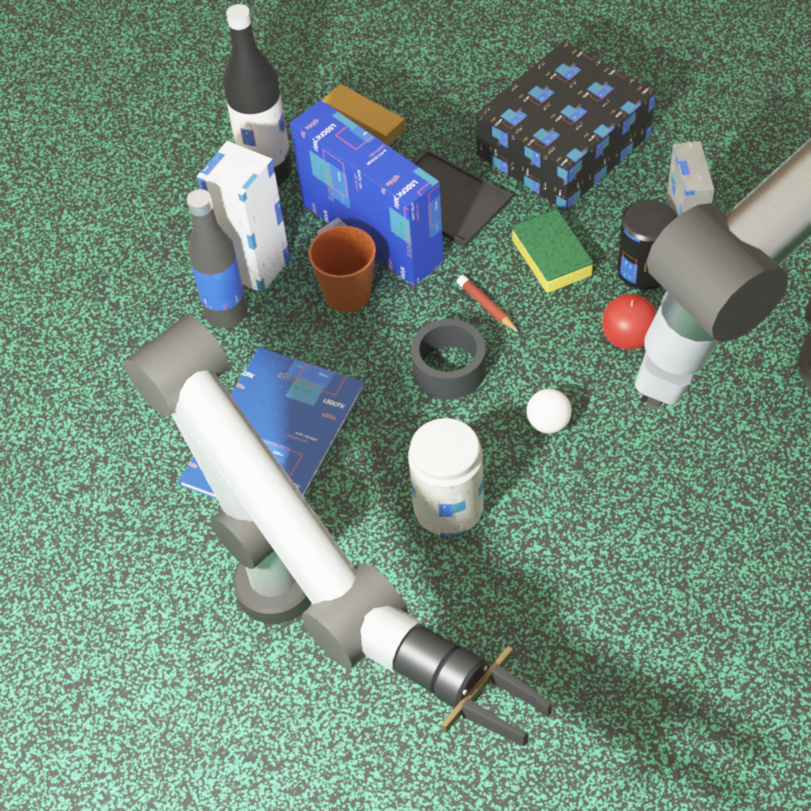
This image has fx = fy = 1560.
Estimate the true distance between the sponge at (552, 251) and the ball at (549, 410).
28 cm.

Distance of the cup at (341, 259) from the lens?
216 cm.

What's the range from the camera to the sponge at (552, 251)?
215 cm.

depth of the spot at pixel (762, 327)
209 cm.

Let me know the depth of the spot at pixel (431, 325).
207 cm.

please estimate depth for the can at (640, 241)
206 cm.

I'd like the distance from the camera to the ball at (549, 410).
197 cm.

